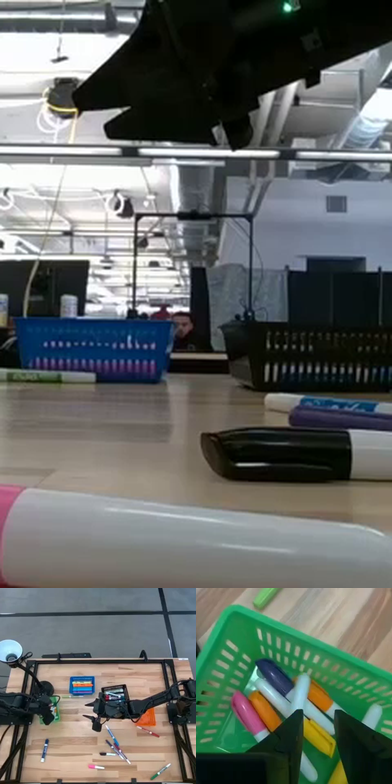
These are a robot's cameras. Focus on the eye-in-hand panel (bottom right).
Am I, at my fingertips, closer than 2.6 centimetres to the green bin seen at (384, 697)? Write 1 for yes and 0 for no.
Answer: 0
